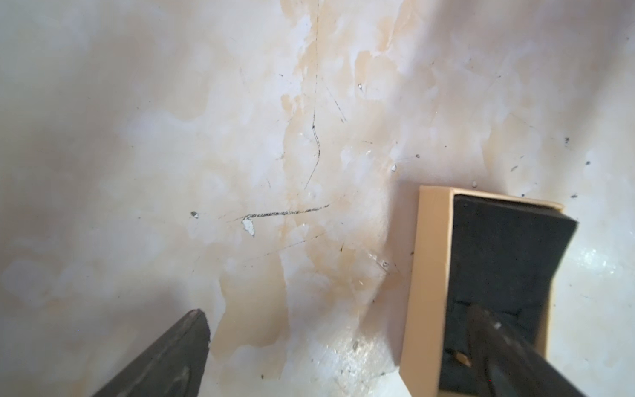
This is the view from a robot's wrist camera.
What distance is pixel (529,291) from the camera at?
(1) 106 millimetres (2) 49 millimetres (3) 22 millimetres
1
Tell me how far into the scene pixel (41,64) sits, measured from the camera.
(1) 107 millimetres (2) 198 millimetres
1
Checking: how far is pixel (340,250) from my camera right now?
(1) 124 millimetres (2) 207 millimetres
1
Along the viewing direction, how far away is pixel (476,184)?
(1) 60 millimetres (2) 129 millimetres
2
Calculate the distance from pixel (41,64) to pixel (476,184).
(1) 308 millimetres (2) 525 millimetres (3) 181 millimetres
3
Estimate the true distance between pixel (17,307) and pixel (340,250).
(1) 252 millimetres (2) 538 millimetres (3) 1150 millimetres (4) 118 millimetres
4
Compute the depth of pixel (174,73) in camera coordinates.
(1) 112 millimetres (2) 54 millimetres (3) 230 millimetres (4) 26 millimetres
1
